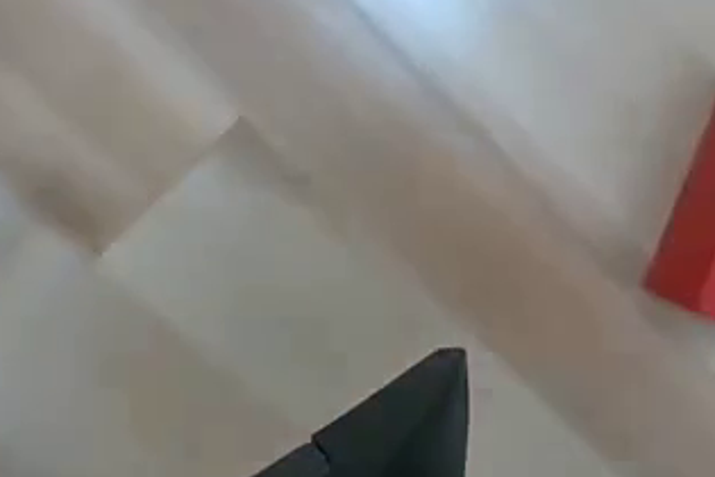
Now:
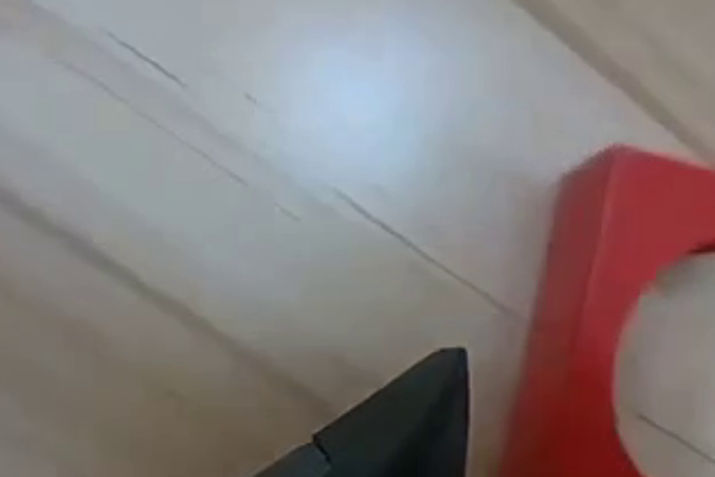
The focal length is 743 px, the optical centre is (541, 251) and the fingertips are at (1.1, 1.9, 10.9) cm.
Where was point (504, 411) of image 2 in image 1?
[661, 230]
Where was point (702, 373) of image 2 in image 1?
out of view
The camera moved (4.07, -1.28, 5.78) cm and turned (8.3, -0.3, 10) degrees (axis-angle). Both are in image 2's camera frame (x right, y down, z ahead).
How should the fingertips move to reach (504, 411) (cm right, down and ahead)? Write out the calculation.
Match in image 1: (661, 230)
Lens distortion: small
Without the rotation = (661, 230) rotated by (-8.3, 0.3, -10) degrees = (669, 316)
Disparity in x = 669 - 504 = 165 px
Pixels from centre = 669 - 541 = 128 px
Depth = (focal length * move right - pixels from centre * move ahead) / disparity = (743 * 4.07 - 128 * 5.78) / 165 = (3024.01 - 739.84) / 165 = 2284.17 / 165 = 13.8 cm
Right of the camera = (x - centre x) * depth / focal length = (504 - 541) * 13.8 / 743 = -0.7 cm
Down from the camera = (y - centre y) * depth / focal length = (411 - 251) * 13.8 / 743 = 3.0 cm
Offset = (right, down, depth) - fingertips = (-0.7, 3.0, 13.8) - (1.1, 1.9, 10.9) = (-1.8, 1.1, 2.9) cm
If I closed now, would that point be between the fingertips? no
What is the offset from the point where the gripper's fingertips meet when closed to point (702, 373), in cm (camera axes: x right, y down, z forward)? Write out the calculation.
Match in image 1: out of view, so can't triangulate
Depth: about 14.6 cm
Right of the camera = (x - centre x) * depth / focal length = (702 - 541) * 14.6 / 743 = 3.2 cm
Down from the camera = (y - centre y) * depth / focal length = (373 - 251) * 14.6 / 743 = 2.4 cm
Offset = (right, down, depth) - fingertips = (3.2, 2.4, 14.6) - (1.1, 1.9, 10.9) = (2.1, 0.5, 3.7) cm
If I closed now, would that point be between the fingertips? no
